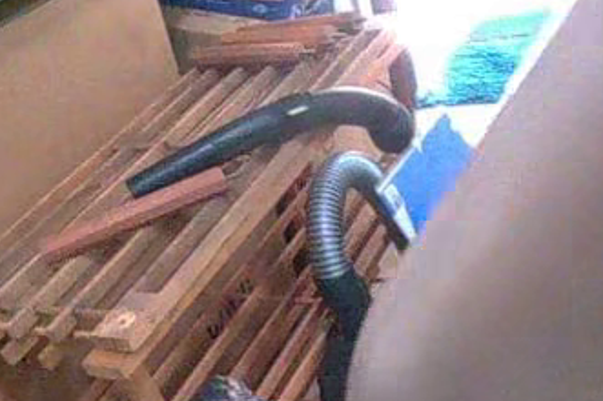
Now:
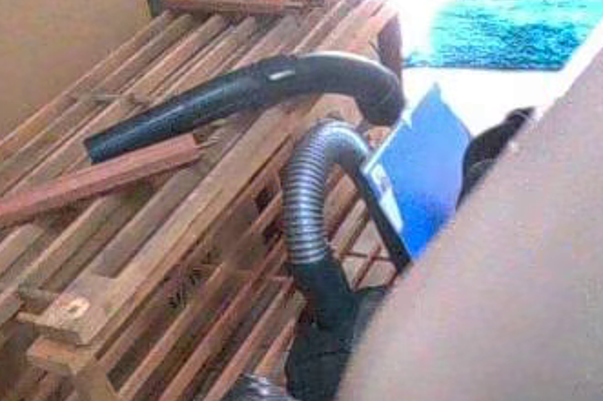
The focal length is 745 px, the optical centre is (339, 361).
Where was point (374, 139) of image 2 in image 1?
[387, 164]
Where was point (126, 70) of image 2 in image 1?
[160, 120]
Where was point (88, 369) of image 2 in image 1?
[138, 374]
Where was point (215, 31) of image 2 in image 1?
[238, 81]
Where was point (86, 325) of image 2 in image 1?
[134, 333]
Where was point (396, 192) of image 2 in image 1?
[409, 208]
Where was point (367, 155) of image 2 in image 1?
[380, 178]
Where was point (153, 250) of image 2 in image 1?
[190, 268]
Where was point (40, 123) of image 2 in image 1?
[86, 172]
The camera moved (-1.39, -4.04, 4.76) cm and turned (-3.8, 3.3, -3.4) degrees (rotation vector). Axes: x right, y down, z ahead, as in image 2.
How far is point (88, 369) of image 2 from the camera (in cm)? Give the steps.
Match in image 1: (138, 374)
Lens distortion: small
Corrected for the turn = (138, 374) rotated by (3.8, -3.3, 3.4) degrees = (92, 311)
Shift in y = 311 - 369 = -58 px
Pixels from centre = 311 - 361 = -50 px
Depth = (focal length * move down - pixels from centre * move ahead) / shift = (745 * (-4.04) - (-50) * 4.76) / (-58) = (-3009.8 - (-238)) / (-58) = -2771.8 / (-58) = 47.8 cm
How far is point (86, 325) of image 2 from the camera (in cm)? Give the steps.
Match in image 1: (134, 333)
Lens distortion: small
Corrected for the turn = (134, 333) rotated by (3.8, -3.3, 3.4) degrees = (89, 269)
Shift in y = 269 - 325 = -56 px
Pixels from centre = 269 - 361 = -92 px
Depth = (focal length * move down - pixels from centre * move ahead) / shift = (745 * (-4.04) - (-92) * 4.76) / (-56) = (-3009.8 - (-437.92)) / (-56) = -2571.88 / (-56) = 45.9 cm
